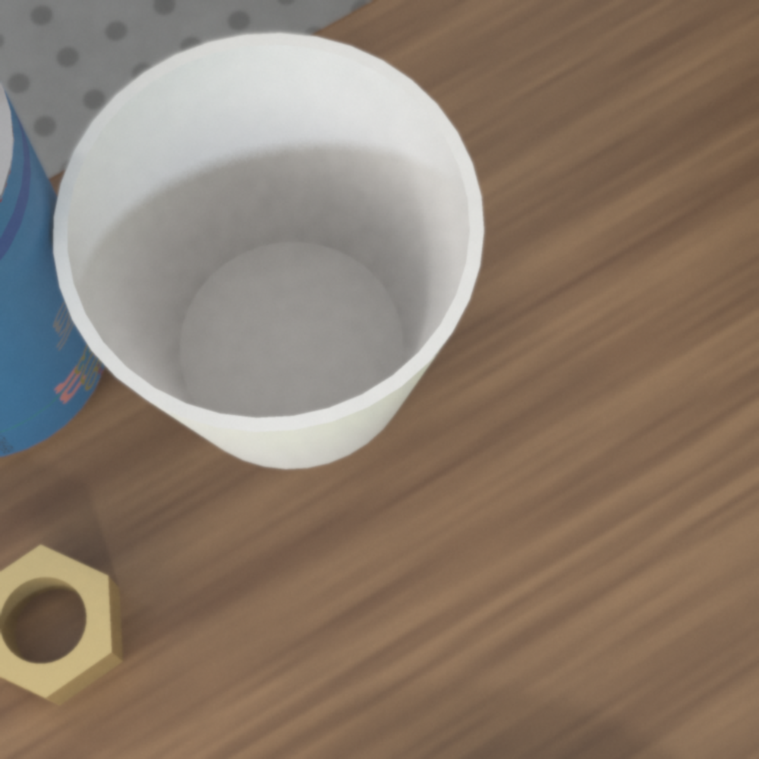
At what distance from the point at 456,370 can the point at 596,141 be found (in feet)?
0.251

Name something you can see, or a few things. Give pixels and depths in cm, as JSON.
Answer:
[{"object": "cup", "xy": [270, 242], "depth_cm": 43.0}]

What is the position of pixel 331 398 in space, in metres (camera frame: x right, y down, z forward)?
(-0.012, 0.005, 0.418)

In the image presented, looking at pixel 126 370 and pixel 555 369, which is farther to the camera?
pixel 555 369

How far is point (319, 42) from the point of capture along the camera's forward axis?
358mm

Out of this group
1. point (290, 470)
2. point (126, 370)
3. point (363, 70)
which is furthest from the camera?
point (290, 470)

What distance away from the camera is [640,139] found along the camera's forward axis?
444mm

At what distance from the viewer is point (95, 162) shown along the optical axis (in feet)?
1.165

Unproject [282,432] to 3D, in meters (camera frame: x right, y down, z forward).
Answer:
(-0.020, 0.011, 0.335)

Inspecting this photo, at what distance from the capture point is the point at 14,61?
1174mm

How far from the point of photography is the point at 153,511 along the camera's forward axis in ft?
1.358

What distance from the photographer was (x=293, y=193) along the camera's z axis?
0.411m

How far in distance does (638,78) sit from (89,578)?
0.664ft

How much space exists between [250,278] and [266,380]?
0.029m

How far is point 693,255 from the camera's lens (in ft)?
1.422

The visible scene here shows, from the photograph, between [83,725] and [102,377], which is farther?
[102,377]

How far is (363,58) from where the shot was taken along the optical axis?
0.357 meters

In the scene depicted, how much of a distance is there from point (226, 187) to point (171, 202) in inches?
0.66
